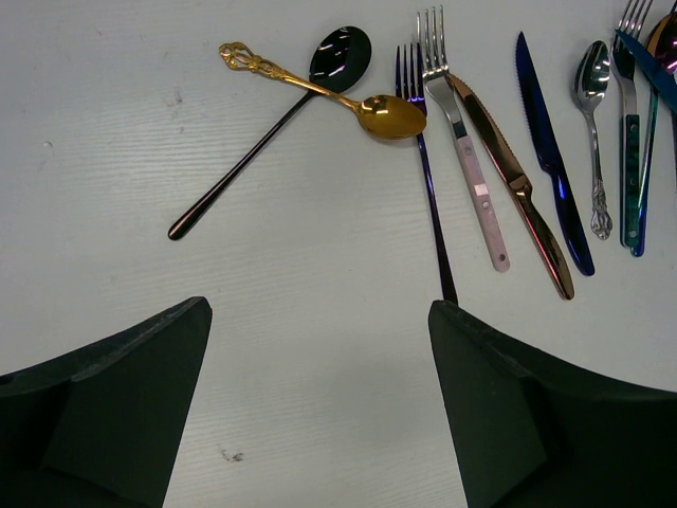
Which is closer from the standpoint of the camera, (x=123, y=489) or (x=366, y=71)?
(x=123, y=489)

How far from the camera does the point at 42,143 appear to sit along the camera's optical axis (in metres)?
0.289

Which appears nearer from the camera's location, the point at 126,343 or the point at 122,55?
the point at 126,343

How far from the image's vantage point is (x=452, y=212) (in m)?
0.338

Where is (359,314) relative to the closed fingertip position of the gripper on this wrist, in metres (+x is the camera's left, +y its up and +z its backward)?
(-0.025, -0.026, -0.179)

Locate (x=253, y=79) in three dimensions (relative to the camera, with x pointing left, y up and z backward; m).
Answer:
(0.061, 0.137, -0.311)

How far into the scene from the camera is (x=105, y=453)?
0.274ft

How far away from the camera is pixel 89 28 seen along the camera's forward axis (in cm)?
29.2

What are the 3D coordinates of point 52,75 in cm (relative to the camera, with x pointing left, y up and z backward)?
(20.0, 13.1, -28.9)

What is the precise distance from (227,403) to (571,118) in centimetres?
37.0

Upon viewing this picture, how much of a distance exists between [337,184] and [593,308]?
0.251 metres

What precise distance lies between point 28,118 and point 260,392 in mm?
258

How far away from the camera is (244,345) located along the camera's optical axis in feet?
1.033

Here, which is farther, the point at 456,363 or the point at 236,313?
the point at 236,313

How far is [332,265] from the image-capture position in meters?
0.324

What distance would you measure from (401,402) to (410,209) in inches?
6.18

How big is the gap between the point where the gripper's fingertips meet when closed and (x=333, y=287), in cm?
17.5

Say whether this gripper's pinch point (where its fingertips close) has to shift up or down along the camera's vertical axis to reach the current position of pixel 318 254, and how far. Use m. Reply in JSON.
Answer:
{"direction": "up", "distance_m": 0.022}

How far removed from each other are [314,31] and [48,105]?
20.1cm

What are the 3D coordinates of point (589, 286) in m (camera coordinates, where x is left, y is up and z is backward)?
(-0.225, -0.022, -0.360)

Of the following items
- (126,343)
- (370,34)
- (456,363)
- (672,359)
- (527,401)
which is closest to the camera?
(527,401)

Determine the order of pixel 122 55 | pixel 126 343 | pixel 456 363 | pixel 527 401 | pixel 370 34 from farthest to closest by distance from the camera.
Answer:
pixel 370 34 > pixel 122 55 > pixel 456 363 > pixel 126 343 > pixel 527 401

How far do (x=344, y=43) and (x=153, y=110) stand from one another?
0.148 metres

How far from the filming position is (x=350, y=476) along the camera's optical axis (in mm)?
330

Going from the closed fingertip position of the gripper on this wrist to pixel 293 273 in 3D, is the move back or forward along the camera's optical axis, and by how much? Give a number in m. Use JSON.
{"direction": "forward", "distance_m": 0.170}

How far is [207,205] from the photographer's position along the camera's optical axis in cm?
30.8

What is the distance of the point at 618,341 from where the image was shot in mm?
366
